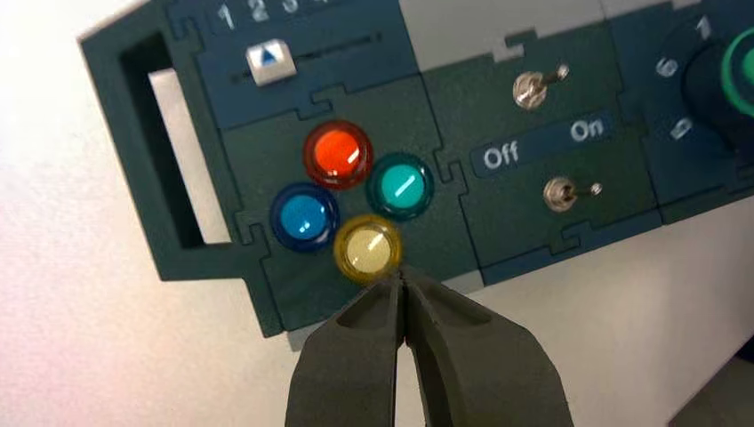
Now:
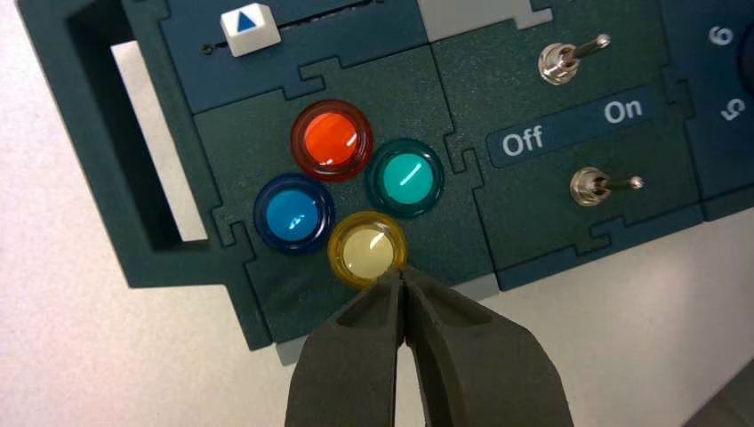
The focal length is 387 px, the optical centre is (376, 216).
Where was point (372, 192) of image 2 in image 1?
[373, 198]
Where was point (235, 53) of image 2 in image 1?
[257, 82]
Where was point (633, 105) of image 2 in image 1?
[595, 125]
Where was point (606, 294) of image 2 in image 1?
[588, 299]
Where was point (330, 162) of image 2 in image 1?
[336, 172]
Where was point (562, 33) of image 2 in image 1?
[532, 64]
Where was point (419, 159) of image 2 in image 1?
[412, 170]
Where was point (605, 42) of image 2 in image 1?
[565, 71]
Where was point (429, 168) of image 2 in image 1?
[420, 178]
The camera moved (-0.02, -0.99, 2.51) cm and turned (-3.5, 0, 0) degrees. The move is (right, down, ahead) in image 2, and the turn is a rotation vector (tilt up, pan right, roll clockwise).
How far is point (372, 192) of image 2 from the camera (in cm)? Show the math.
In image 1: (373, 198)
Lens distortion: small
With the camera's turn undone = (373, 198) rotated by (3.5, 0, 0) degrees = (373, 174)
Shift in y = 174 - 192 = -18 px
Pixels from centre = 174 - 216 = -42 px
Depth = (focal length * move down - pixels from centre * move ahead) / shift = (387 * (-0.99) - (-42) * 2.51) / (-18) = (-383.13 - (-105.42)) / (-18) = -277.71 / (-18) = 15.4 cm
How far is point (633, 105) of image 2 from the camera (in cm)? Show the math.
In image 1: (595, 125)
Lens distortion: small
With the camera's turn undone = (595, 125) rotated by (3.5, 0, 0) degrees = (599, 100)
Shift in x = 599 - 633 = -34 px
Pixels from centre = 599 - 376 = 223 px
Depth = (focal length * move right - pixels from centre * move ahead) / shift = (387 * (-0.02) - 223 * 2.51) / (-34) = (-7.74 - 559.73) / (-34) = -567.47 / (-34) = 16.7 cm
